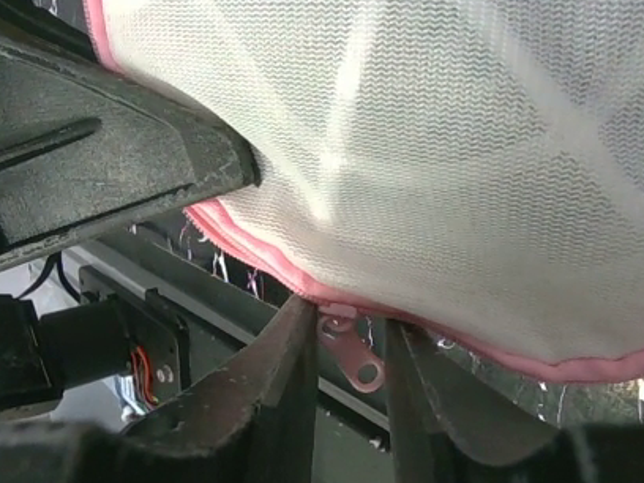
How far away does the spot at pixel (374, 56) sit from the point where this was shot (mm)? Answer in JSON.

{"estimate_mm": 101}

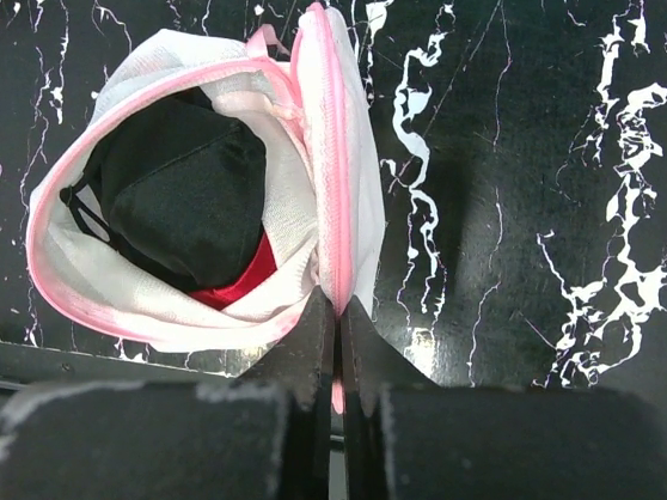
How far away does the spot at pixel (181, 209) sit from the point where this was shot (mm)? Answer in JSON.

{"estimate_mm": 221}

